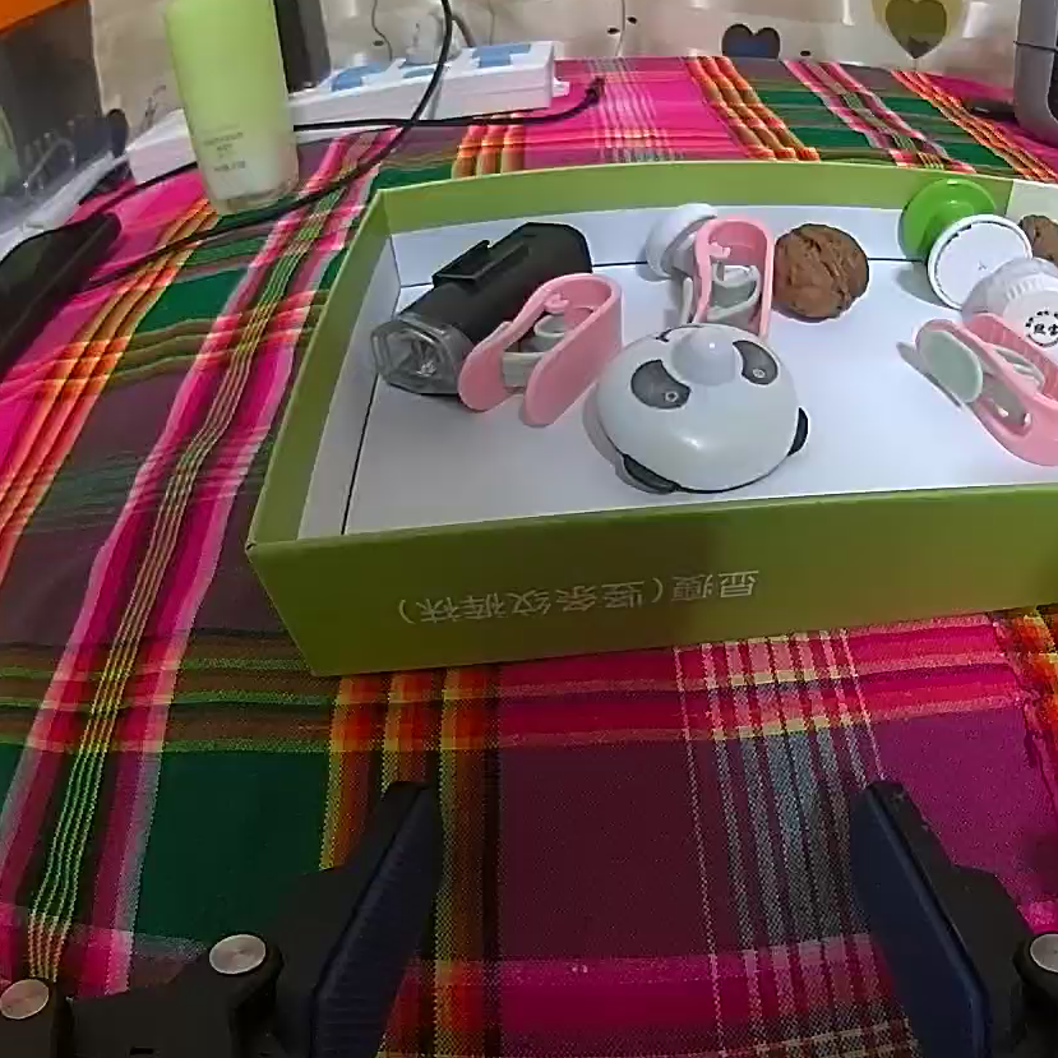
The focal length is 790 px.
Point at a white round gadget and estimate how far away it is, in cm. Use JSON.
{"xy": [698, 406], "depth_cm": 15.8}
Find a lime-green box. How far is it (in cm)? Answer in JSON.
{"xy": [614, 567], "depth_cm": 12.2}
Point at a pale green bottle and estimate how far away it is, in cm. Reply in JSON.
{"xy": [216, 19], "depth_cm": 21.6}
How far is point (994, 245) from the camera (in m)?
0.197
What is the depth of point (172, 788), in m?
0.124
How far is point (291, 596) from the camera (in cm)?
11.8
